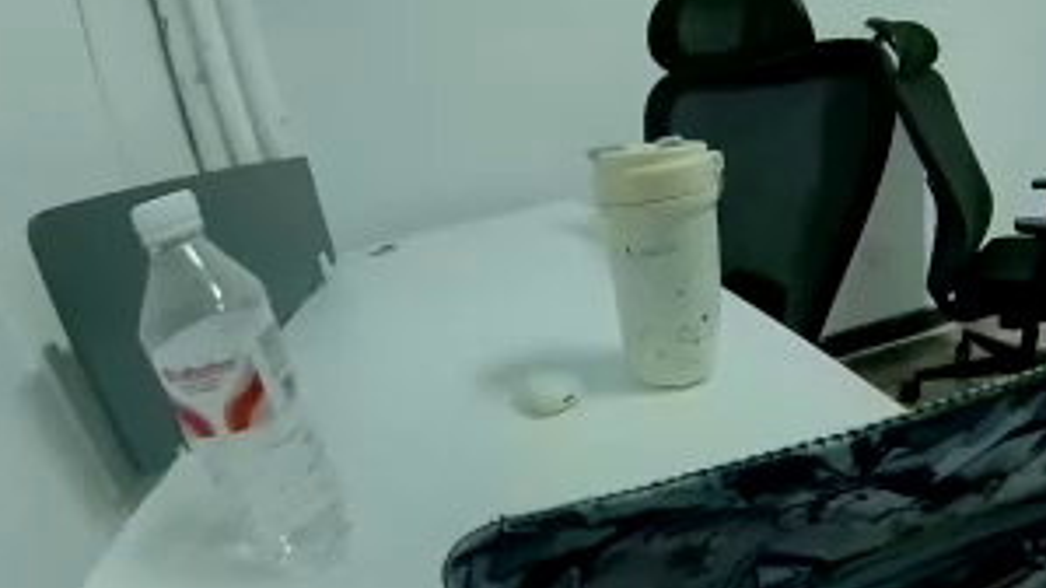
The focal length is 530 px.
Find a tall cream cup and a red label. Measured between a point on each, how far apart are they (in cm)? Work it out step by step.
Tall cream cup: at (662, 260), depth: about 35.2 cm
Red label: at (232, 383), depth: about 24.2 cm
Offset across the image: about 25.7 cm
Depth offset = 35.2 - 24.2 = 11.0 cm
Straight-line distance = sqrt(offset across the image^2 + depth offset^2) = sqrt(25.7^2 + 11.0^2) = 28.0 cm
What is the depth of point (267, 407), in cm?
25.4
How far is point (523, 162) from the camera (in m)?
1.21
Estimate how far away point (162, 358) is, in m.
0.23
